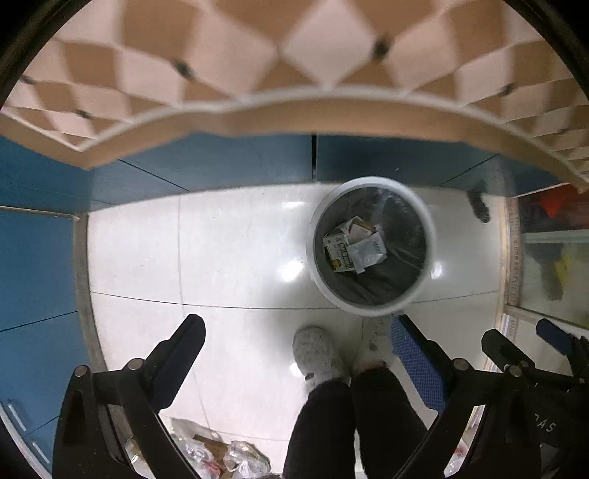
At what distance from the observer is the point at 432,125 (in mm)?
176

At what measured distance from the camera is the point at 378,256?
49.1 centimetres

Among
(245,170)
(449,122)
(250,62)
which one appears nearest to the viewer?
(250,62)

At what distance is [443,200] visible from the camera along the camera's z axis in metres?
0.586

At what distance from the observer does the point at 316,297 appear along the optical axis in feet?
2.030

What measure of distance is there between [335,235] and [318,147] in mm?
223

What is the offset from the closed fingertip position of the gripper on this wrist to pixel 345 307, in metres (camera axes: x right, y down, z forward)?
(0.084, 0.066, 0.234)

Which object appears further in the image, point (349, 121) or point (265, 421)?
point (265, 421)

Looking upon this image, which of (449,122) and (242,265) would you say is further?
(242,265)

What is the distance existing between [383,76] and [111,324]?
1.120 meters

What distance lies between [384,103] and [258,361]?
27.55 inches

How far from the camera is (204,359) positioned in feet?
2.109

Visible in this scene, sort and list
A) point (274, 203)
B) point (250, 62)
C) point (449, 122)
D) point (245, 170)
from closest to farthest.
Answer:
point (250, 62), point (449, 122), point (245, 170), point (274, 203)

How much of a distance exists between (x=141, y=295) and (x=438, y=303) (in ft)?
3.306

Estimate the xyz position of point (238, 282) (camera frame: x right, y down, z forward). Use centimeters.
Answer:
(-16.6, 10.2, 63.5)

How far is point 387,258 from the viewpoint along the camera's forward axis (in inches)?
19.33

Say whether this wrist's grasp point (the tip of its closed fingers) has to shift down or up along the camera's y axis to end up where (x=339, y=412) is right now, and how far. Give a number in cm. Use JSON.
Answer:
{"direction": "down", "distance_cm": 29.7}

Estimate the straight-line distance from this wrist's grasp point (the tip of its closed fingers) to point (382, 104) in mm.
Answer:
181

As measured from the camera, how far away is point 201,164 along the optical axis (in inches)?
15.75

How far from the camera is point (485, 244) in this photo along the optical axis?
574mm

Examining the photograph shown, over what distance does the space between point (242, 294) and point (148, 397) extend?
59.6 centimetres

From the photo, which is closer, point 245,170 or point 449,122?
point 449,122

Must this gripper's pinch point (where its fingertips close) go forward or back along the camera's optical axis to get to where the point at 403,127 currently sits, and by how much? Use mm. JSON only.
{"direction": "forward", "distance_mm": 59}

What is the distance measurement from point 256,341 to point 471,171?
0.736 metres

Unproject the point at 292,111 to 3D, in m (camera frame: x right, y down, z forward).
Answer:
(-0.003, -0.120, 0.174)

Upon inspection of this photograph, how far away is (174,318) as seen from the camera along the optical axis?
653mm

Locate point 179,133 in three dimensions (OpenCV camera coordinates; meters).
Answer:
(-0.121, -0.119, 0.191)
